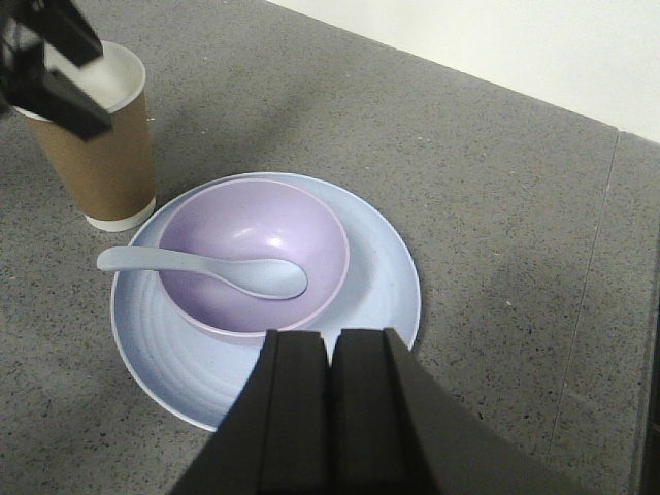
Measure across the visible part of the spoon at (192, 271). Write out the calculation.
Physical size: about 15.3 cm
Edge pixels: (97, 262), (307, 282)
Size in pixels = sqrt((307 - 97)^2 + (282 - 262)^2) = 211 px
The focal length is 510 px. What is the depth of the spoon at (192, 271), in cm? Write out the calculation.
Distance = focal length * physical size / size in pixels = 510 * 15.3 / 211 = 37.0 cm
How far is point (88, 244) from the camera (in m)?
0.420
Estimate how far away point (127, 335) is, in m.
0.353
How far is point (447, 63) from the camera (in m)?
0.632
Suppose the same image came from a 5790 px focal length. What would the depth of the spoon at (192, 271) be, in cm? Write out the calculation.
Distance = focal length * physical size / size in pixels = 5790 * 15.3 / 211 = 419.8 cm
